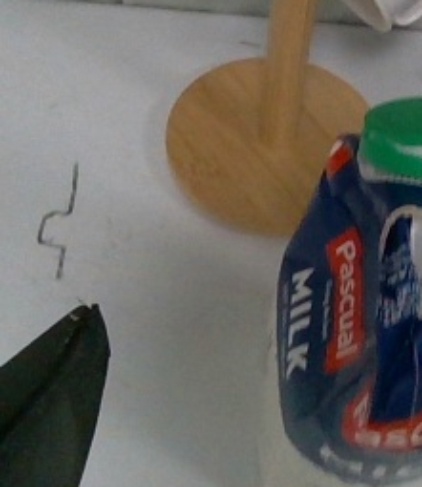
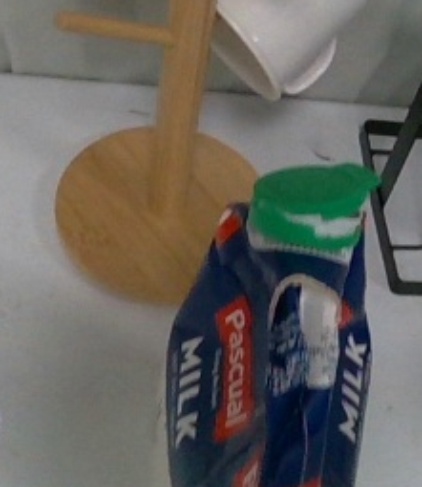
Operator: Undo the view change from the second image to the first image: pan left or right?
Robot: Right.
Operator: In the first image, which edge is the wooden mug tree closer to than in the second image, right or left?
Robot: Right.
